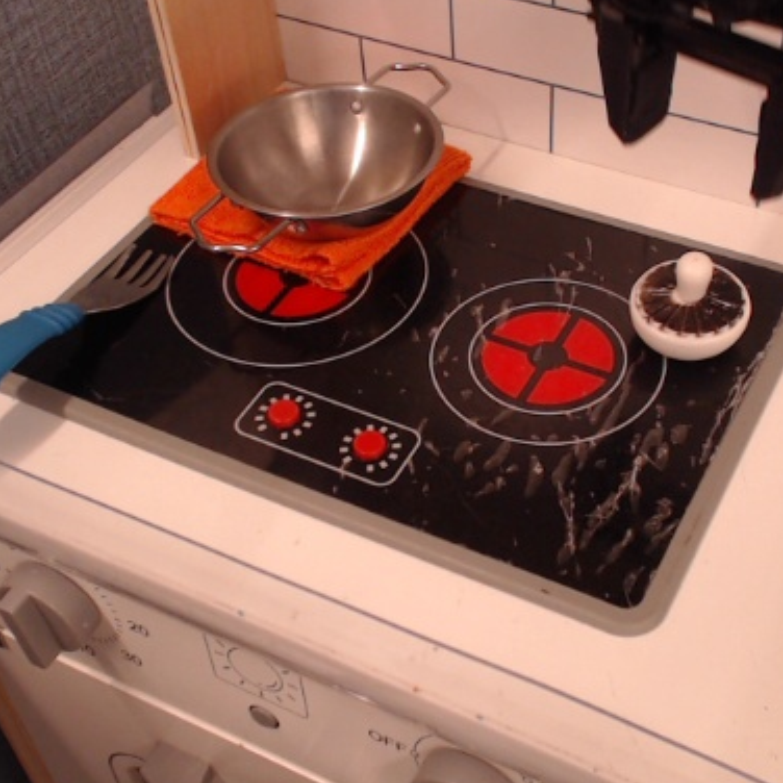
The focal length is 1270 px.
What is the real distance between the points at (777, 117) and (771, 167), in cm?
2.0
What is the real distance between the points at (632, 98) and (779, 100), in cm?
6.0
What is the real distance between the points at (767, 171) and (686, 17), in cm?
5.7
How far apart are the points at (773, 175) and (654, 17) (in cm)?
6.5
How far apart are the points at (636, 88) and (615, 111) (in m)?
0.012
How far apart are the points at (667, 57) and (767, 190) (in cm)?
6.2
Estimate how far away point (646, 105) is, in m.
0.445
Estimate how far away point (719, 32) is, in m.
0.409
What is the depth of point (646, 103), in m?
0.444
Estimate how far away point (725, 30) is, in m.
0.409
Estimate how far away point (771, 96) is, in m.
0.393
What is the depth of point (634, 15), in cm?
41.6
